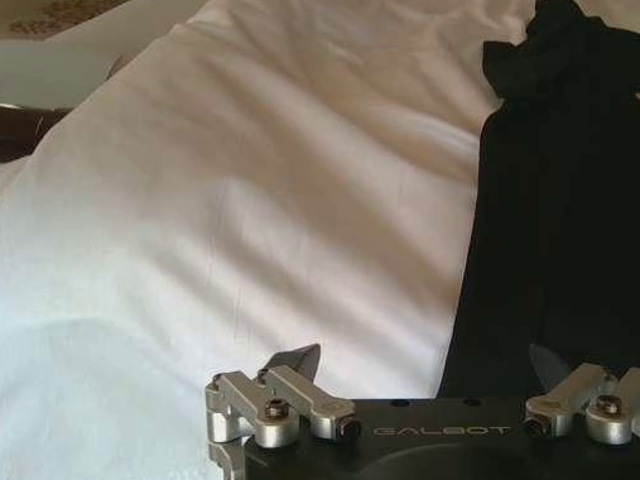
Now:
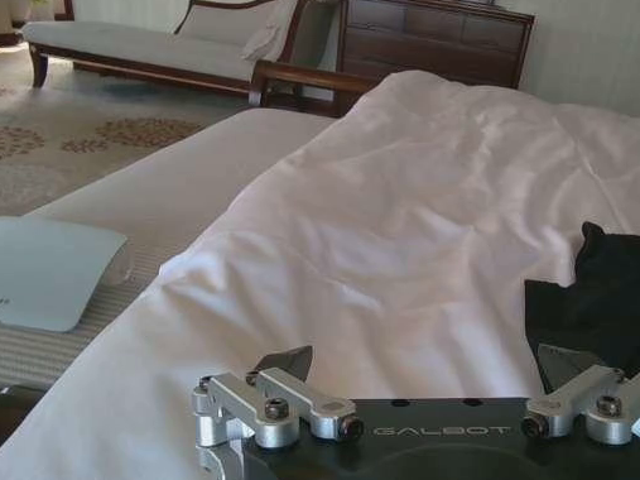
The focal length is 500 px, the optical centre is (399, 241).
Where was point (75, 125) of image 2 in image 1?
[17, 6]
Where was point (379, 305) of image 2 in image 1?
[359, 58]
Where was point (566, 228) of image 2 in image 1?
[522, 13]
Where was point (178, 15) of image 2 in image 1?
out of view
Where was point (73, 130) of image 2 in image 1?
[17, 11]
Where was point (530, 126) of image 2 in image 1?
out of view
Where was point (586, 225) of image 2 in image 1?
[538, 1]
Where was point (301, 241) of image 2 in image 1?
[286, 6]
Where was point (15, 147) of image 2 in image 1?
out of view
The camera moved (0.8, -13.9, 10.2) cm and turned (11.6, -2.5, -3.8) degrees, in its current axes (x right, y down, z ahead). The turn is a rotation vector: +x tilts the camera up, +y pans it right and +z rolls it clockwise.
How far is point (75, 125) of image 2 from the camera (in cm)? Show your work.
Same point in image 1: (17, 6)
Lens distortion: small
With the camera's turn undone = (17, 6) rotated by (-11.6, 2.5, 3.8) degrees = (87, 104)
Shift in y = 104 - 125 = -21 px
Pixels from centre = 104 - 241 = -137 px
Depth = (focal length · move down - pixels from centre · move ahead) / shift = (500 · (-13.9) - (-137) · 10.2) / (-21) = (-6950 - (-1397.4)) / (-21) = -5552.6 / (-21) = 264.4 cm
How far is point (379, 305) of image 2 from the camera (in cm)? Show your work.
Same point in image 1: (359, 58)
Lens distortion: small
With the camera's turn undone = (359, 58) rotated by (-11.6, 2.5, 3.8) degrees = (391, 165)
Shift in y = 165 - 305 = -140 px
Pixels from centre = 165 - 241 = -76 px
Depth = (focal length · move down - pixels from centre · move ahead) / shift = (500 · (-13.9) - (-76) · 10.2) / (-140) = (-6950 - (-775.2)) / (-140) = -6174.8 / (-140) = 44.1 cm
